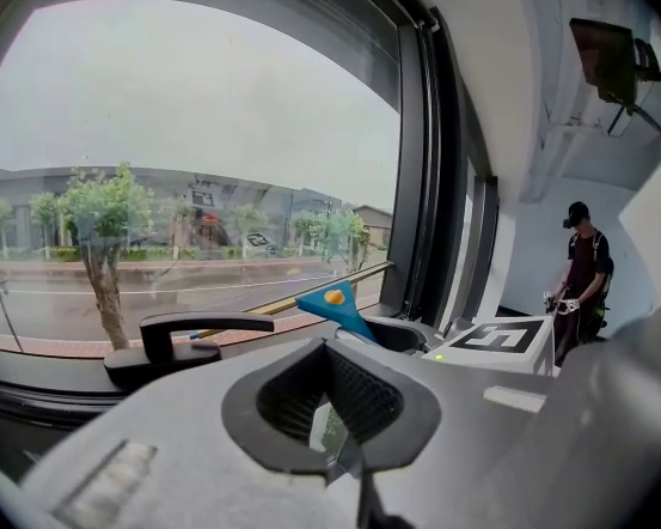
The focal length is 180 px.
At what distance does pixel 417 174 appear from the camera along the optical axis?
0.314 m

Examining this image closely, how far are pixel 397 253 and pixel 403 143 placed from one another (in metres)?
0.236

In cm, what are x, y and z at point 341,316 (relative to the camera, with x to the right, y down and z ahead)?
(1.3, 6.3, 21.6)

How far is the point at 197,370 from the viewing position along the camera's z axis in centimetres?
6.3

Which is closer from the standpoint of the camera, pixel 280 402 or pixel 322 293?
pixel 280 402

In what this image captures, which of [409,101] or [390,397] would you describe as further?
[409,101]

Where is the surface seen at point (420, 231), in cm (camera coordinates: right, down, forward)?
(17.4, -6.2, 32.9)

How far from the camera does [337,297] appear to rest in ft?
0.769

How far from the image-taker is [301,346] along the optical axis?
3.80 inches

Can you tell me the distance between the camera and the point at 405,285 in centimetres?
35.4

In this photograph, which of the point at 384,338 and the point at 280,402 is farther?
the point at 384,338

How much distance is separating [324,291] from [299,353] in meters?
0.152

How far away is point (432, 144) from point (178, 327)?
0.469 m

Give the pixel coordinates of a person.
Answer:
[581, 267]

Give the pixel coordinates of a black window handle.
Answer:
[158, 339]

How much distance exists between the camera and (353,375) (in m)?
0.081

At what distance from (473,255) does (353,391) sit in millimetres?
1924

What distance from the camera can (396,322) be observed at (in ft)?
0.715

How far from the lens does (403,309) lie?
36.2 cm
